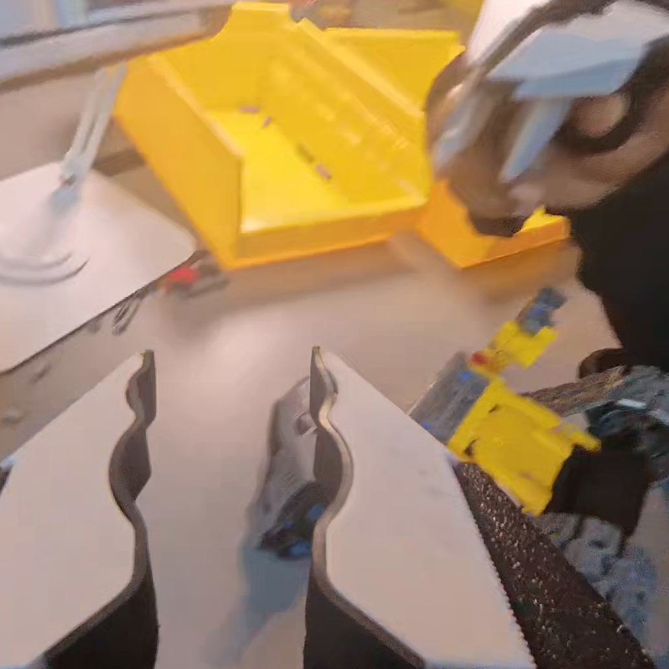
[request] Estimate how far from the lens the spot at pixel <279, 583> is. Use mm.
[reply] 268 millimetres
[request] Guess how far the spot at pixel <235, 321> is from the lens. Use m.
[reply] 0.403 metres
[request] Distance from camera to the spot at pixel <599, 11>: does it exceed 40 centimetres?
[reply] No
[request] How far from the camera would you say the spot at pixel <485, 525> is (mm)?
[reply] 84 millimetres
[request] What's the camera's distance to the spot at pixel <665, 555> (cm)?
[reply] 37.9 centimetres
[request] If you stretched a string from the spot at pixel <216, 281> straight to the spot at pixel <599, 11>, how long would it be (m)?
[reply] 0.278 metres
